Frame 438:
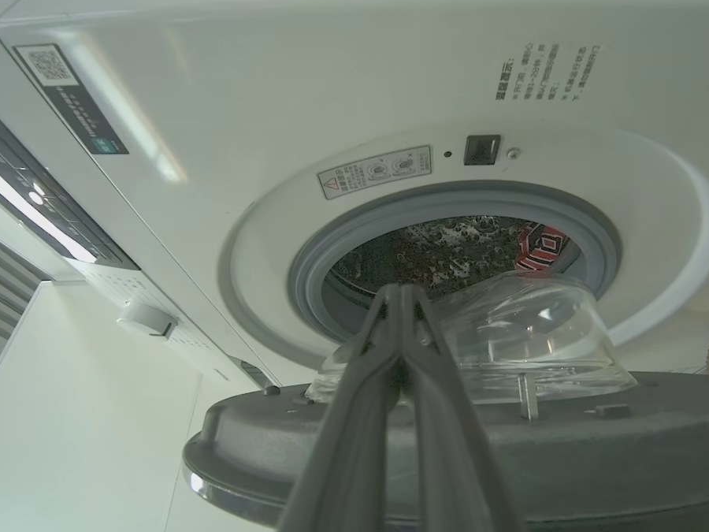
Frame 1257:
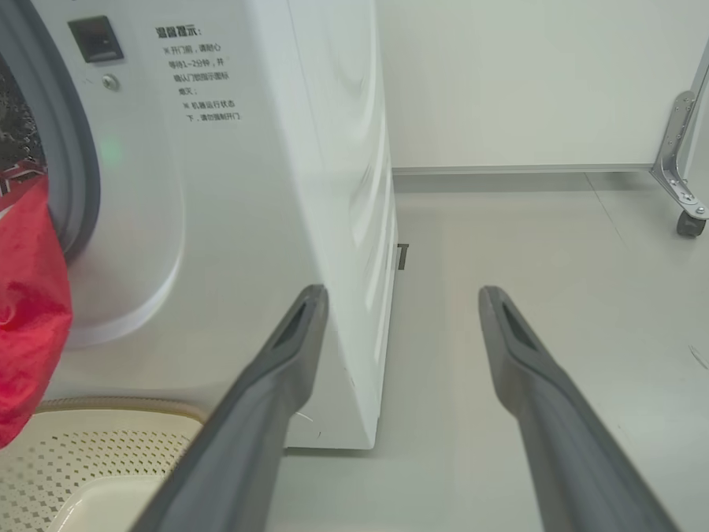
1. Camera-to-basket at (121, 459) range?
47.0 cm
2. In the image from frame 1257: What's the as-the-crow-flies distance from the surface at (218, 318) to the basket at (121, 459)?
29.6 cm
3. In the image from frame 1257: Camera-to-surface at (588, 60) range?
65.0 cm
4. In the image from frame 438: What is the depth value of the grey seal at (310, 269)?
32.7 cm
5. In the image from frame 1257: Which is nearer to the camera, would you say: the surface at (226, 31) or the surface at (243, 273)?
the surface at (226, 31)
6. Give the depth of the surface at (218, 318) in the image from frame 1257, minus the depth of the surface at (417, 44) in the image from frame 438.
14.2 cm
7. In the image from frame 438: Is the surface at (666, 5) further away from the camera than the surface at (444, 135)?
no
